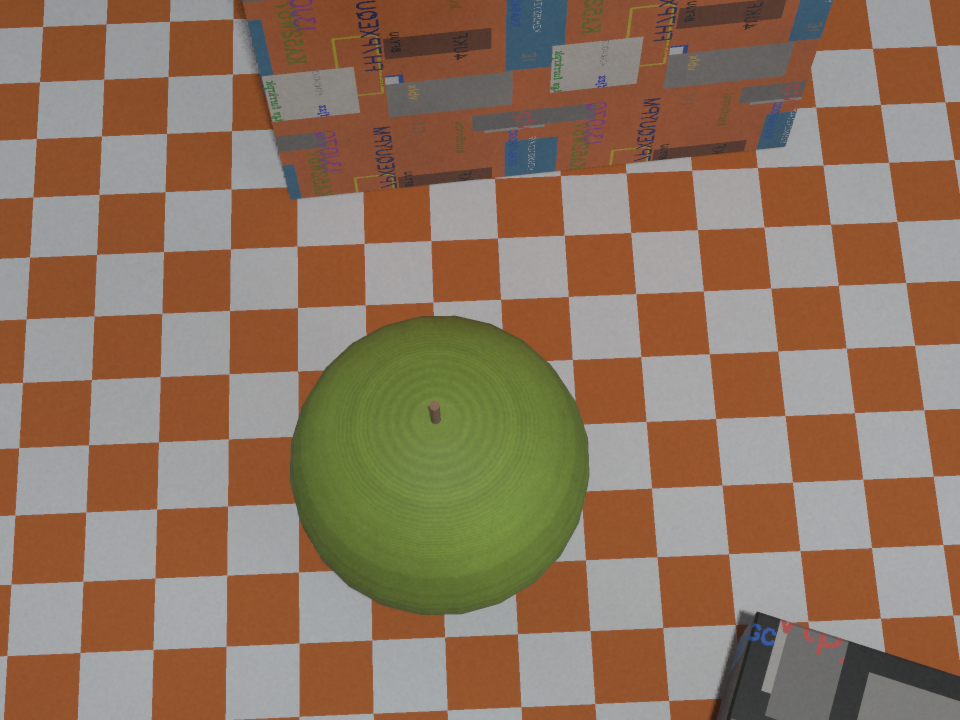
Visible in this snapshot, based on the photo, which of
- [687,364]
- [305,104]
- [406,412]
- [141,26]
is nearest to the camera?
[406,412]

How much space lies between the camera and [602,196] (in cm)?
53.1

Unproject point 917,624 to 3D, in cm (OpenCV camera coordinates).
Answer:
(12.1, 7.3, 48.2)

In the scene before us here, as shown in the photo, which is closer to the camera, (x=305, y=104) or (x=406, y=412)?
(x=406, y=412)

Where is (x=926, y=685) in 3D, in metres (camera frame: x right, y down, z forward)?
(0.113, 0.082, 0.441)

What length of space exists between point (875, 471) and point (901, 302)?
2.12 inches

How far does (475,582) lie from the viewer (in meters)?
0.436

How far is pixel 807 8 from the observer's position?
1.517ft

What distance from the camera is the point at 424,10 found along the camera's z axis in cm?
44.2

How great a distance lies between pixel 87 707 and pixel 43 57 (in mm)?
206

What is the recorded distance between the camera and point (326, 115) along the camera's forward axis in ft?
1.594

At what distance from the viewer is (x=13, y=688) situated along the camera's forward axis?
0.478 m

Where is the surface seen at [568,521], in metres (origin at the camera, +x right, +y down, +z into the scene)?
(0.023, 0.041, 0.446)

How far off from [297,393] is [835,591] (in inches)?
6.42

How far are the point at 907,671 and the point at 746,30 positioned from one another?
0.569 feet

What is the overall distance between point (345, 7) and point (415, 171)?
0.304 feet

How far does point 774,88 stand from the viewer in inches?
19.72

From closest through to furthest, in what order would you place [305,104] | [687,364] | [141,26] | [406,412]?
[406,412] → [305,104] → [687,364] → [141,26]

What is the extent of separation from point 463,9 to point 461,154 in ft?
0.255

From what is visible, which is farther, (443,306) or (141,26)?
(141,26)

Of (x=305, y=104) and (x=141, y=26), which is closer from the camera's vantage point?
(x=305, y=104)

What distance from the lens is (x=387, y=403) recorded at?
0.431m

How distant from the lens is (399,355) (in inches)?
17.29
